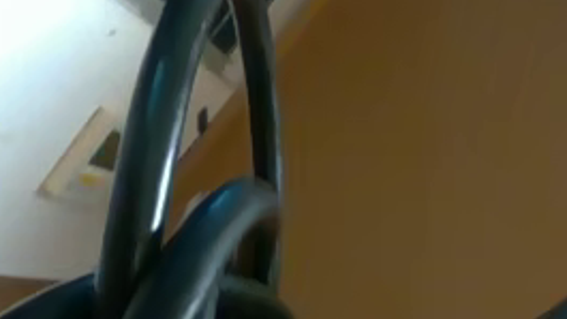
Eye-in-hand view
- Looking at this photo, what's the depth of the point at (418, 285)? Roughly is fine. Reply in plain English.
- About 88 cm from the camera.
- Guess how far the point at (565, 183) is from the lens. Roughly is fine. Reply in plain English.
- That's 85 cm.
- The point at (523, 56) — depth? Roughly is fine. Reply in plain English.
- It's about 89 cm away.
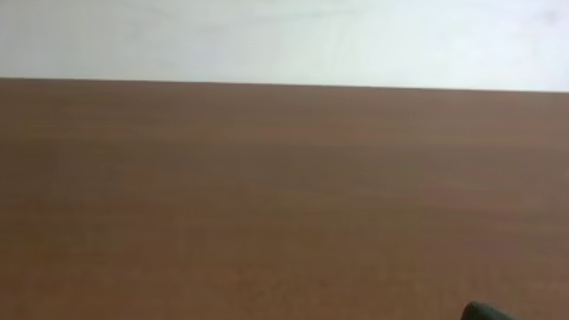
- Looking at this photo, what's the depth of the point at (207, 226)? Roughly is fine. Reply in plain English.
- About 39 cm from the camera.
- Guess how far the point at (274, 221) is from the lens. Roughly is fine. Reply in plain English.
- That's 40 cm.
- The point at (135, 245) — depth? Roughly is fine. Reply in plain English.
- It's about 36 cm away.
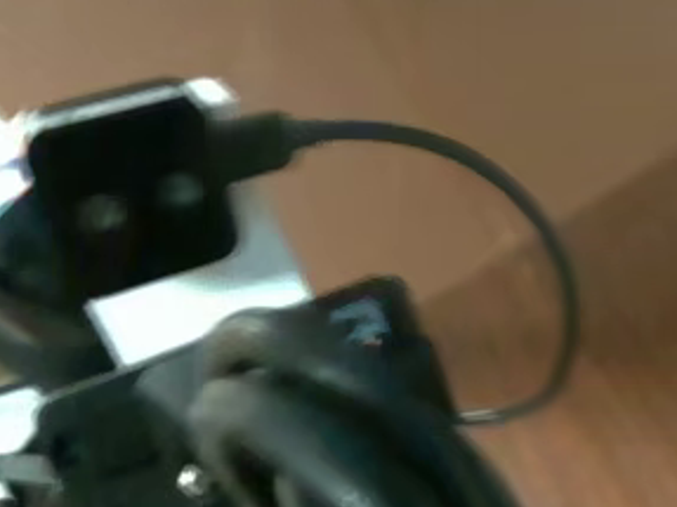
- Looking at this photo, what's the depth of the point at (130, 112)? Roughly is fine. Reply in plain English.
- About 19 cm from the camera.
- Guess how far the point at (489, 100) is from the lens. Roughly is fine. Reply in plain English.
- That's 93 cm.
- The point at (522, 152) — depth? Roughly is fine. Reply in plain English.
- It's about 95 cm away.
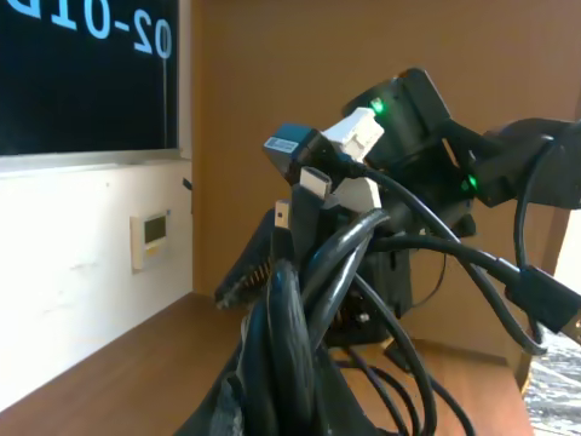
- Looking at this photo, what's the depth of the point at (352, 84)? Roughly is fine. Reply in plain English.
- About 85 cm from the camera.
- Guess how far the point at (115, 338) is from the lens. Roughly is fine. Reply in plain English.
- That's 84 cm.
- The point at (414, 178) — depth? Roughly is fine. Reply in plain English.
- It's about 30 cm away.
